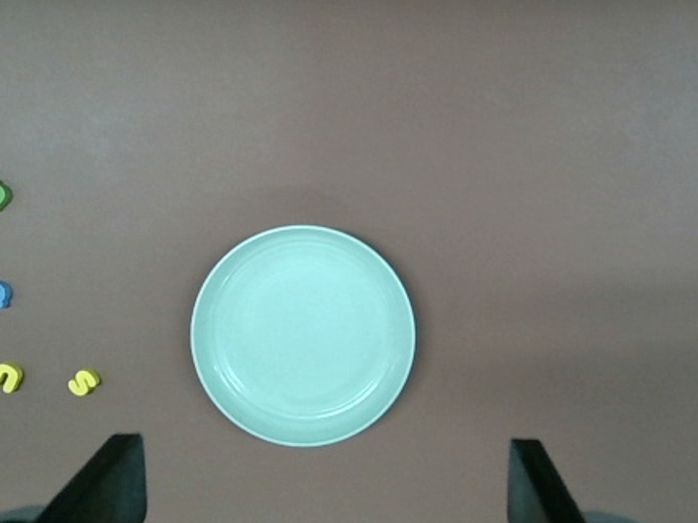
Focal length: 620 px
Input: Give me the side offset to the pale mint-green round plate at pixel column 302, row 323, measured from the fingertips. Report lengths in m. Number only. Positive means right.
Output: -0.050
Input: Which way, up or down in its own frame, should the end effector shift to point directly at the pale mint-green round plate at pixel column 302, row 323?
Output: down
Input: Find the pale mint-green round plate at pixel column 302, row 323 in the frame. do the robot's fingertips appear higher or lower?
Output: Lower.
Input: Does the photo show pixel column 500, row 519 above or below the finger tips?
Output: Below.
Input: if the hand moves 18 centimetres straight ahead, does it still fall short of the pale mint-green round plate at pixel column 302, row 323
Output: Yes.
